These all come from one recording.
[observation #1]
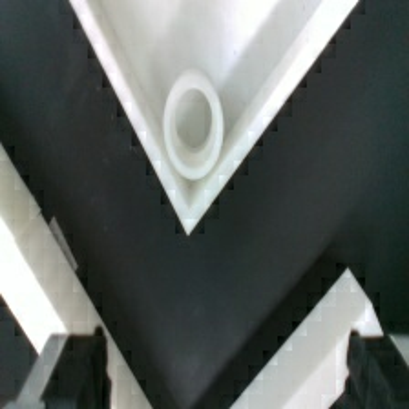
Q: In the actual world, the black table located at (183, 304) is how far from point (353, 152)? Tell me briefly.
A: It comes to 0.130 m.
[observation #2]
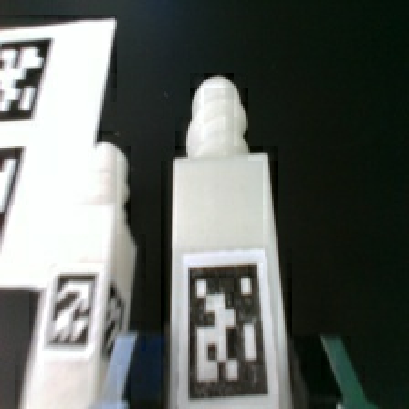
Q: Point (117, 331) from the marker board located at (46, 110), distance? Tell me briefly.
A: I get 0.121 m.
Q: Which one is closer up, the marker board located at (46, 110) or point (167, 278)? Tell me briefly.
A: Point (167, 278).
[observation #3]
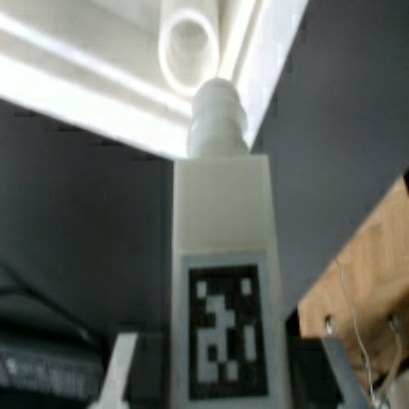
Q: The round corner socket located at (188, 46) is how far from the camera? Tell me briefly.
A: About 0.171 m.
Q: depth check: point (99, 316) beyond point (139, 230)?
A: yep
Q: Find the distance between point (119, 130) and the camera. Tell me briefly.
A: The depth is 0.191 m.
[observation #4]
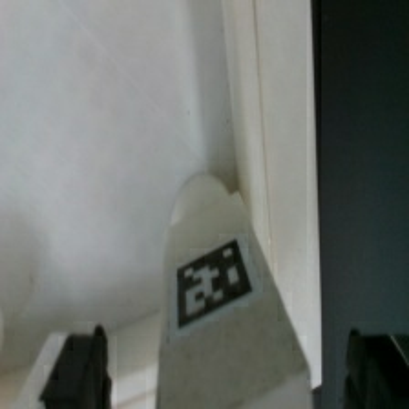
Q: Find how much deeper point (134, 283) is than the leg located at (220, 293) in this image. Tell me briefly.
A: Roughly 0.066 m farther from the camera.
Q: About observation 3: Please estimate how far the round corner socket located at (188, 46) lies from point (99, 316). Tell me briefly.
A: About 0.291 m, straight-line.
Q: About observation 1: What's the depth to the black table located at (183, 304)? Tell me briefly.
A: Around 0.206 m.
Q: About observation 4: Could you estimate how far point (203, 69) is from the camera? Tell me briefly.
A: Roughly 0.132 m.
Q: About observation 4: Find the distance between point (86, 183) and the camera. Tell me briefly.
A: I'd estimate 0.135 m.
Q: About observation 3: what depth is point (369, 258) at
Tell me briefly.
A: About 1.640 m.
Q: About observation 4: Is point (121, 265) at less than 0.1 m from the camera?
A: nope
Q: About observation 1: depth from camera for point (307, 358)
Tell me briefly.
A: 0.192 m.
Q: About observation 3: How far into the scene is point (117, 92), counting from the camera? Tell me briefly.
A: Around 0.178 m.
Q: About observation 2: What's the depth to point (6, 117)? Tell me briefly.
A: I'd say 0.207 m.
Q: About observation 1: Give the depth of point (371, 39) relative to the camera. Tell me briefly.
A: I'd estimate 0.181 m.
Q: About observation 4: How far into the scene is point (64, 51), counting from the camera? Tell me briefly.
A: 0.125 m.
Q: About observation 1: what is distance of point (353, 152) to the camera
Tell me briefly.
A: Approximately 0.193 m.
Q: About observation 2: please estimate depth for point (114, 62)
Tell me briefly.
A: Looks like 0.215 m.
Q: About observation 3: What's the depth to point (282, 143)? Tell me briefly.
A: Depth: 0.233 m.
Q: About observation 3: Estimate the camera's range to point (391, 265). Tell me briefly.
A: About 1.685 m.
